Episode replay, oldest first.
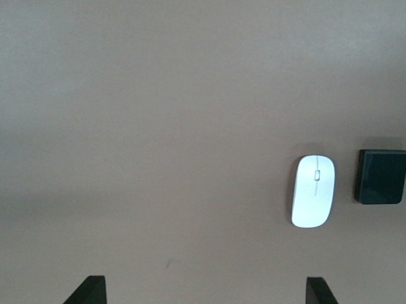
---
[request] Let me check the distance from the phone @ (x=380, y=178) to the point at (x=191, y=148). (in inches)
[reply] approximately 11.4 in
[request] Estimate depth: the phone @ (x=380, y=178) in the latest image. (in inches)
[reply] approximately 19.6 in
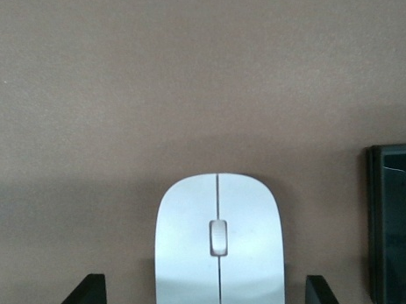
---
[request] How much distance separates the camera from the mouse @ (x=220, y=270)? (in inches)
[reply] approximately 5.6 in
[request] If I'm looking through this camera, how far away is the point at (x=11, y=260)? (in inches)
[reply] approximately 6.9 in
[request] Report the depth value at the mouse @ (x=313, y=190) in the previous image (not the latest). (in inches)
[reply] approximately 18.9 in
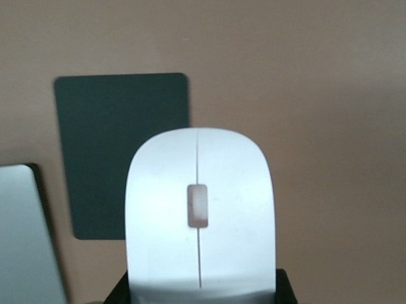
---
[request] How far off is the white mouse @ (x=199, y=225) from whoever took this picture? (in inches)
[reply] approximately 5.0 in
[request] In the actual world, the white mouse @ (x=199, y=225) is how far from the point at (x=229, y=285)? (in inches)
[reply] approximately 1.0 in
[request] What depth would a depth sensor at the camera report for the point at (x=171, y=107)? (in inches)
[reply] approximately 16.1 in
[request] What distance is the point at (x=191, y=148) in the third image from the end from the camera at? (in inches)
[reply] approximately 19.0 in
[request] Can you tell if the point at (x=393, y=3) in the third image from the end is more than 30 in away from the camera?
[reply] no
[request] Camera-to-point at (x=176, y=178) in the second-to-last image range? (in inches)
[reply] approximately 6.6 in
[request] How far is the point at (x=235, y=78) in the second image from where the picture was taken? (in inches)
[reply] approximately 6.4 in
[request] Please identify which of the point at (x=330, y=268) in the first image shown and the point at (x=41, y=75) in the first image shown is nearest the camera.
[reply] the point at (x=41, y=75) in the first image shown
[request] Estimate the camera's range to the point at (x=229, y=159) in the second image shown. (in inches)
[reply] approximately 6.5 in
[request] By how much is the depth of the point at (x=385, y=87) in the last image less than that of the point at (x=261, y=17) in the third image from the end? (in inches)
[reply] 3.0 in
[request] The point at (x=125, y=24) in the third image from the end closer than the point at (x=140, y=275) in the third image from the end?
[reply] yes
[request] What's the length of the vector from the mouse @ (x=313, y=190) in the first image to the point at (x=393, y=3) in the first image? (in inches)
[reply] approximately 11.2 in
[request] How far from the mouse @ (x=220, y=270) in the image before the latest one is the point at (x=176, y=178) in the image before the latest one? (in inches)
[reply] approximately 1.9 in
